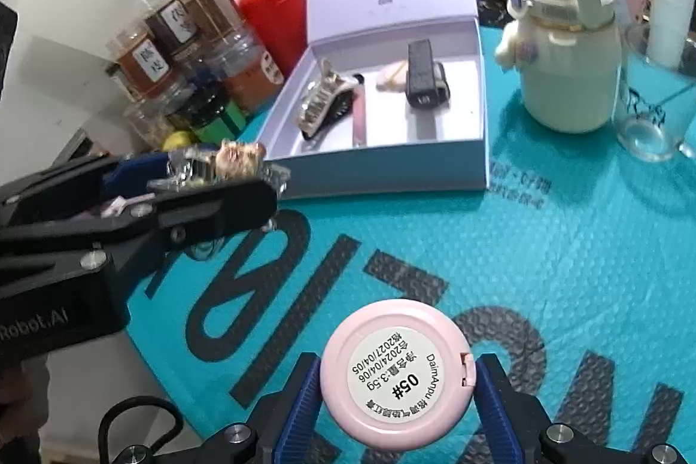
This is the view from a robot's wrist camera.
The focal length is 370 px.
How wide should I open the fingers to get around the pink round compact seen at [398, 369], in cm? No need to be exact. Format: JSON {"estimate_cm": 5}
